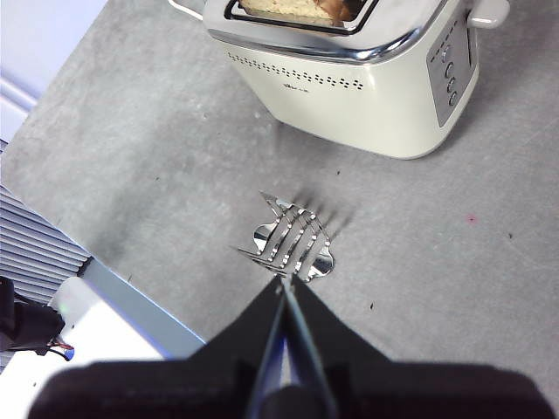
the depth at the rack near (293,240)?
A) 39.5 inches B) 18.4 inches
B
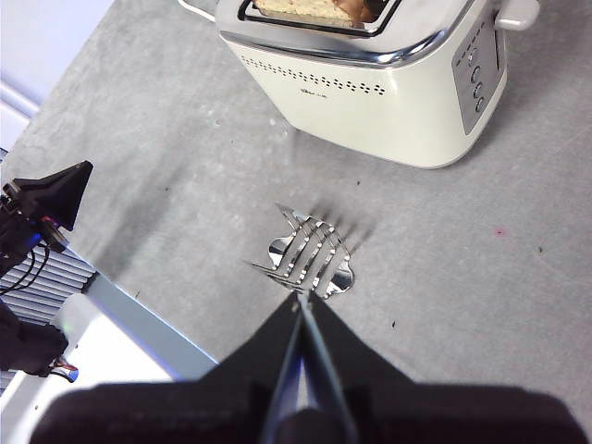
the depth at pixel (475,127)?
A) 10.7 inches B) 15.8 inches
B
